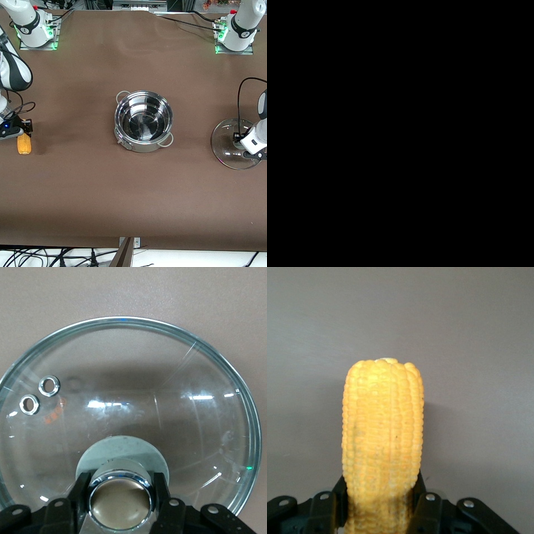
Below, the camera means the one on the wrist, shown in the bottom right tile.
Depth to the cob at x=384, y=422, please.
About 122mm.

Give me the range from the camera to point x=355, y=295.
About 228mm.

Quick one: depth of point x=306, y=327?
About 226mm.

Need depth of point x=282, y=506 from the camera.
About 104mm.

